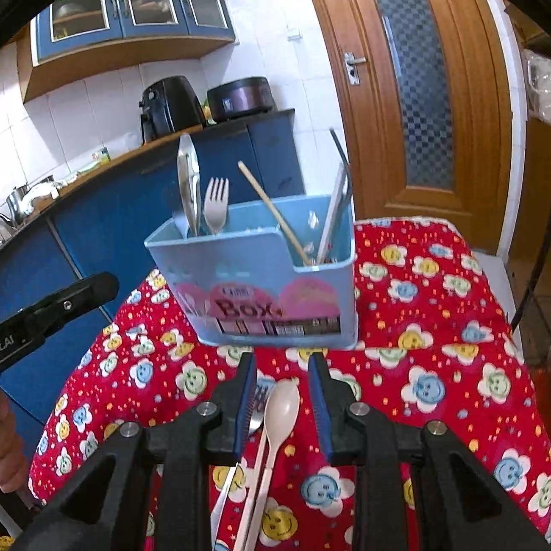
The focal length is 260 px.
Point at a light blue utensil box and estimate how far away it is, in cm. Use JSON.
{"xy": [243, 288], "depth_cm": 21.4}
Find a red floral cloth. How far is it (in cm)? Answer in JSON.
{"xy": [436, 352], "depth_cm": 20.1}
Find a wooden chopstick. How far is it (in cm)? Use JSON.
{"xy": [243, 167], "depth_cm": 21.7}
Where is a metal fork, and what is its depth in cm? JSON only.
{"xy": [217, 190], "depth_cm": 24.1}
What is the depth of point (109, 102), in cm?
75.7
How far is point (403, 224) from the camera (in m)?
0.385
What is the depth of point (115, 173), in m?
0.528
